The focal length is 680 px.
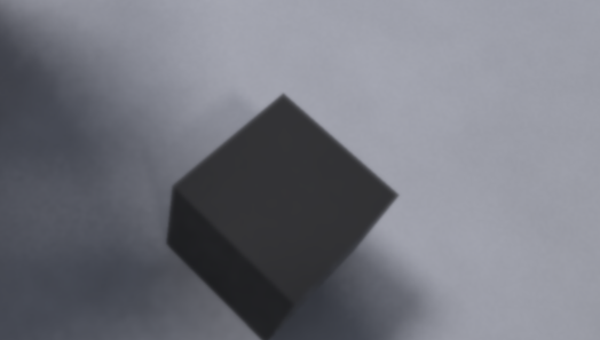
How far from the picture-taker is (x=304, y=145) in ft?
0.366

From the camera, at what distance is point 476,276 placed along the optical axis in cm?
13.7

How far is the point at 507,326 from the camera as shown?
13.3cm

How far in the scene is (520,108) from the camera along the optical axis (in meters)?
0.158

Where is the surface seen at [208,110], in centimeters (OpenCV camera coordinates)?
(-1.9, -1.2, 14.1)

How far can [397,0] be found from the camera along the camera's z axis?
0.165m

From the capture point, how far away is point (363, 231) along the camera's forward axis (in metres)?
0.107

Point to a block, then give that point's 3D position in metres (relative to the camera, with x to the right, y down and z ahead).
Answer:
(274,214), at (-0.004, 0.007, 0.105)

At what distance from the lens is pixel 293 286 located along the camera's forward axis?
101 mm

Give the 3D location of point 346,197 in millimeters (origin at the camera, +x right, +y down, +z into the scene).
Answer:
(7, 4, 109)

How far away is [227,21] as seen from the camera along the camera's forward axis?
0.152 m
